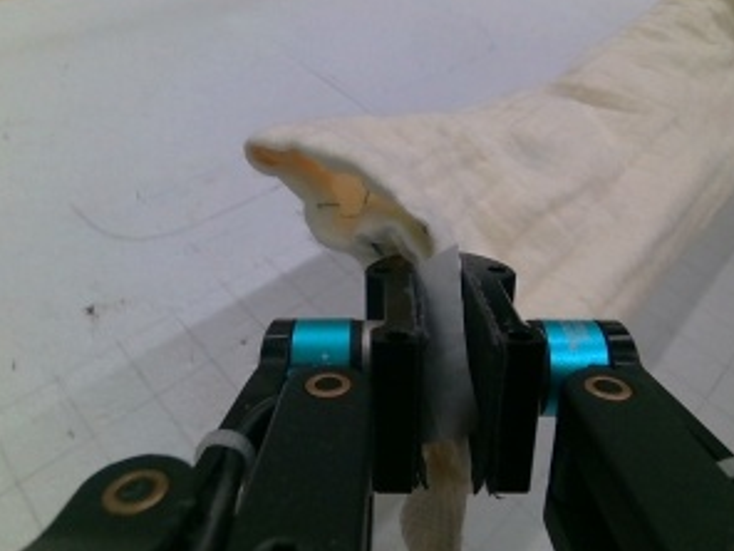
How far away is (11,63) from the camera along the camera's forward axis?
277mm

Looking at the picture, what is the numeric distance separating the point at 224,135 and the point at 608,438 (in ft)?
0.762

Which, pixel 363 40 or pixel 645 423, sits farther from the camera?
pixel 363 40

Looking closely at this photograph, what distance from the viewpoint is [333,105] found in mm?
282

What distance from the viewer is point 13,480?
0.145 m

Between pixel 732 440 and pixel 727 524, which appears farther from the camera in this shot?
pixel 732 440

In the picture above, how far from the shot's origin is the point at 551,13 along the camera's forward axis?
39.6cm

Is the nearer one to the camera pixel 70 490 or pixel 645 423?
pixel 645 423

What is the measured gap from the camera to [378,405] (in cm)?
7.9

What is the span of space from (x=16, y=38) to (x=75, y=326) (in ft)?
0.678

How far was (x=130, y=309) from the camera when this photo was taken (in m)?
0.185

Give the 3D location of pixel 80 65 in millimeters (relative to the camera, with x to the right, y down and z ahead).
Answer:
(-149, -109, 283)

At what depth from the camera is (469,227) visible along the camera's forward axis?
128mm

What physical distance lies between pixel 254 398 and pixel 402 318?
0.025 metres

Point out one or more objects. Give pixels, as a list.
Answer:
- cloth (601, 165)

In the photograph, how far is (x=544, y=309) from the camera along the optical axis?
126mm

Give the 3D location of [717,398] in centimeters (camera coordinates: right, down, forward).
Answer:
(12.4, 4.3, 18.5)
